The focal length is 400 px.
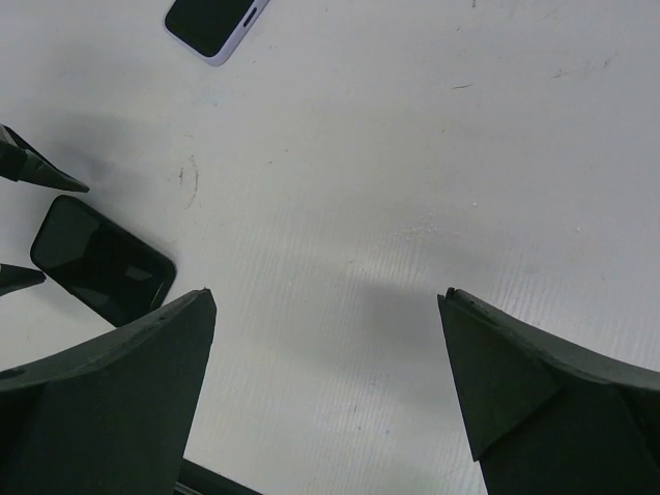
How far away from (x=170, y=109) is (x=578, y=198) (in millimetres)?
344

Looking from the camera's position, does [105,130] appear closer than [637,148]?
No

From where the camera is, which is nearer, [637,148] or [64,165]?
[637,148]

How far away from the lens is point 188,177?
1.173ft

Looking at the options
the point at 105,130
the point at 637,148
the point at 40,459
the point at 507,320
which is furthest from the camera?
the point at 105,130

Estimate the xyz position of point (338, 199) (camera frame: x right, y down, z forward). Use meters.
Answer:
(0.007, -0.038, 0.319)

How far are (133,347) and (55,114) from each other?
0.42m

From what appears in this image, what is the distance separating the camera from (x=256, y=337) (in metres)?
0.33

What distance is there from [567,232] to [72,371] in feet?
0.95

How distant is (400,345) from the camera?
11.61 inches

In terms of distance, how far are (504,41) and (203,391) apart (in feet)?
1.19

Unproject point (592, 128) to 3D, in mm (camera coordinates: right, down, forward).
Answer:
(181, -82, 275)

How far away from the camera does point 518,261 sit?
279 millimetres

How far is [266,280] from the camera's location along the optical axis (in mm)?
328

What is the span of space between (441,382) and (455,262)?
86mm

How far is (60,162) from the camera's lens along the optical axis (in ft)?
1.31

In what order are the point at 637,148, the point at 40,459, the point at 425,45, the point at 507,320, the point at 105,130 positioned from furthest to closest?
the point at 105,130 > the point at 425,45 > the point at 637,148 > the point at 507,320 > the point at 40,459

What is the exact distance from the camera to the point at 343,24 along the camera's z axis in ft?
1.09

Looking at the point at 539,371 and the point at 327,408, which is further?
the point at 327,408

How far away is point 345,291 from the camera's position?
310 millimetres

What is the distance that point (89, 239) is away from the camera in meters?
0.37

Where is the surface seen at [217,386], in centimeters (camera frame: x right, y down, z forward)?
(-9.3, 11.5, 33.1)

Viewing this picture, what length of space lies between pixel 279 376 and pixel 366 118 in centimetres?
21.5
